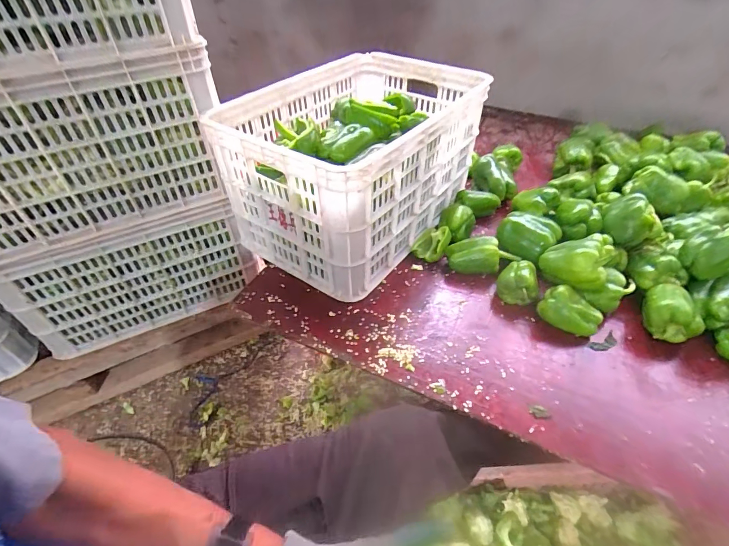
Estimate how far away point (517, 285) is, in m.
0.69
